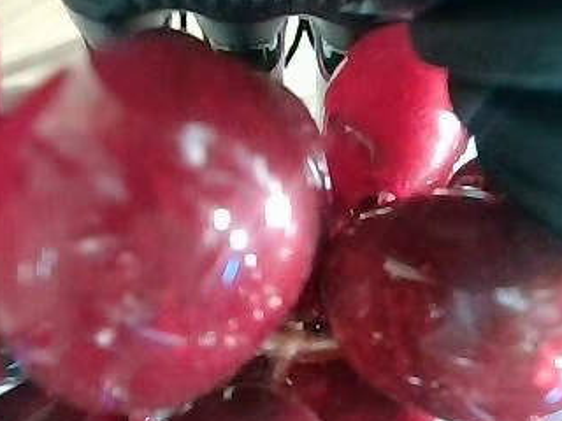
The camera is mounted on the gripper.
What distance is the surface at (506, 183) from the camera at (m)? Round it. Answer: 0.06 meters, roughly.
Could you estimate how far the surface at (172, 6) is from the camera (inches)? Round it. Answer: It's about 3 inches away.
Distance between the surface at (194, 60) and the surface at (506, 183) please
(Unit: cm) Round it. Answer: Roughly 4 centimeters.
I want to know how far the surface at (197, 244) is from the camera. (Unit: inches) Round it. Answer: 2 inches, roughly.
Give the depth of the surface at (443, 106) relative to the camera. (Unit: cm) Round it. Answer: 10 centimeters.
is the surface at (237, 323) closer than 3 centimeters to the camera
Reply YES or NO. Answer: NO.
